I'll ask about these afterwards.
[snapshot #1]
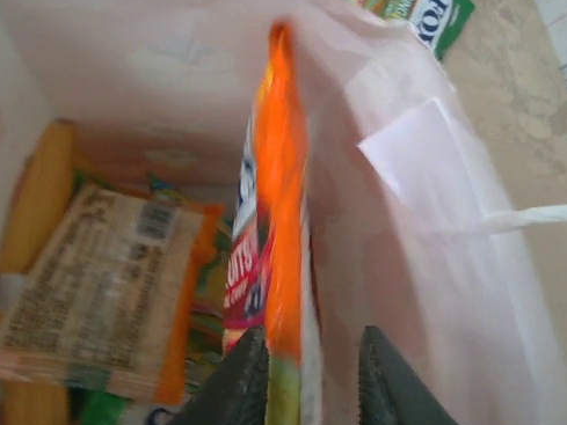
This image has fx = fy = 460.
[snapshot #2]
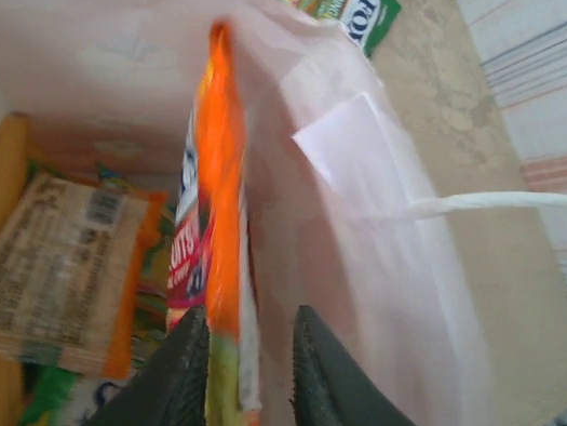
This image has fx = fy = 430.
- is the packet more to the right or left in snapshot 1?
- left
